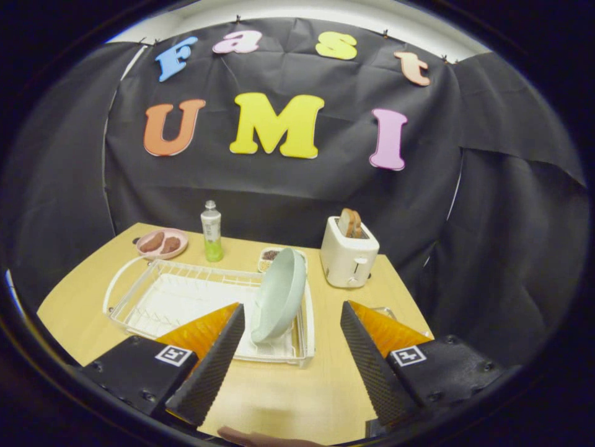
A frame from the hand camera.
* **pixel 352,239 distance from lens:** 518 millimetres
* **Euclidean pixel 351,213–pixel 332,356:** 435 millimetres
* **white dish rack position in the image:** 142,297
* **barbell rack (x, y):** Not visible
